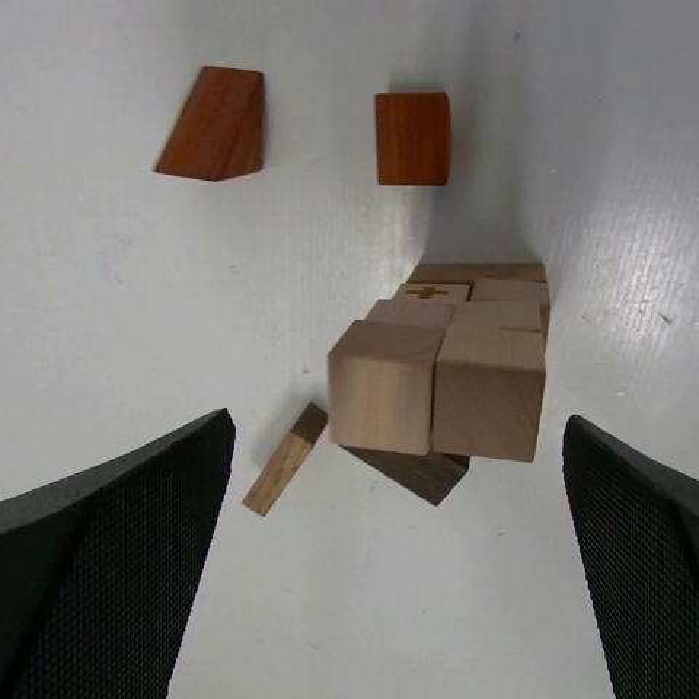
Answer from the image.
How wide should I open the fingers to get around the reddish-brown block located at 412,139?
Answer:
31 mm
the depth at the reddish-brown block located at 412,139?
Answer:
232 mm
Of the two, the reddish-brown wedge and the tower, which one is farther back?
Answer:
the reddish-brown wedge
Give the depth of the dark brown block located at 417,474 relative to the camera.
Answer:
283 mm
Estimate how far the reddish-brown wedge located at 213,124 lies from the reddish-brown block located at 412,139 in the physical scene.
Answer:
85 mm
